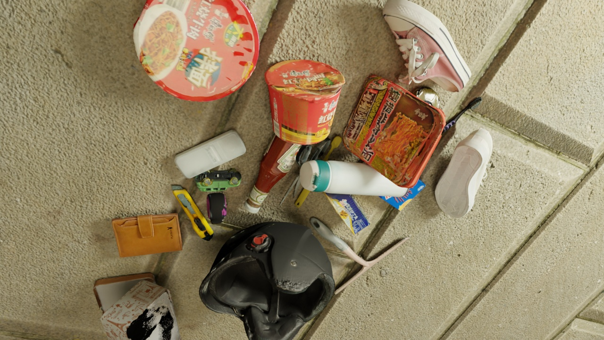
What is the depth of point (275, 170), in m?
0.841
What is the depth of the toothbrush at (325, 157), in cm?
92.0
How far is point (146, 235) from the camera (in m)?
0.893
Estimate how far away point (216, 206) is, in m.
0.874
